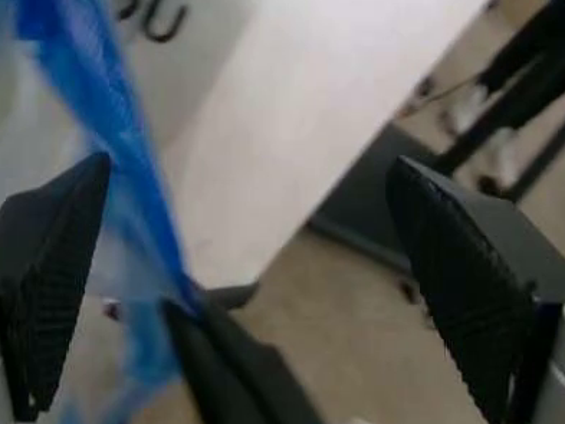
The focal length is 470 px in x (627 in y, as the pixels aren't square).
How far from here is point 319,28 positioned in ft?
1.528

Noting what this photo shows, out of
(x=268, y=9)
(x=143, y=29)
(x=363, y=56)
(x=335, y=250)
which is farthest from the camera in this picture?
(x=335, y=250)

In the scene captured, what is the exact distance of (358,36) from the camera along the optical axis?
50.6 cm

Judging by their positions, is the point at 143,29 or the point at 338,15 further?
the point at 338,15

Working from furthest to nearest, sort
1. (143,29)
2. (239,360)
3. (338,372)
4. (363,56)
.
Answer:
1. (338,372)
2. (363,56)
3. (143,29)
4. (239,360)

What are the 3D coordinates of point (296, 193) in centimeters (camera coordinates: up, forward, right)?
(2.0, 68.4, 1.8)

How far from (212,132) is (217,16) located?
6.84 inches

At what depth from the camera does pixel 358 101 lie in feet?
1.951

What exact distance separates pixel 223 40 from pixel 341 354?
0.749m

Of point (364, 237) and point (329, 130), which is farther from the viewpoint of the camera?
point (364, 237)

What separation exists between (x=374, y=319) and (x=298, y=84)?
0.717 metres

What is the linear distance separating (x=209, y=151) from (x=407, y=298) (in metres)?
0.897

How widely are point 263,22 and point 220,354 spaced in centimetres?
31.2

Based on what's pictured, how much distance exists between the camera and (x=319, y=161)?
0.654 metres

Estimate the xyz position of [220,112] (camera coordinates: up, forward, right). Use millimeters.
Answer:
(76, 474, -64)

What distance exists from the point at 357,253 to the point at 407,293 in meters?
0.167

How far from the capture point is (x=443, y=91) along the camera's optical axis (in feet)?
6.722

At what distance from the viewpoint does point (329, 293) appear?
1080mm

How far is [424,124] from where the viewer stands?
1.916m

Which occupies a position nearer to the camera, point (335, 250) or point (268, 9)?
point (268, 9)

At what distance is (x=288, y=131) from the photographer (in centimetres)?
56.4

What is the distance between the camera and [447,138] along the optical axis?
1.931 m

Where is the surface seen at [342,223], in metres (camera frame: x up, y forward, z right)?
(-0.019, 1.112, 0.134)
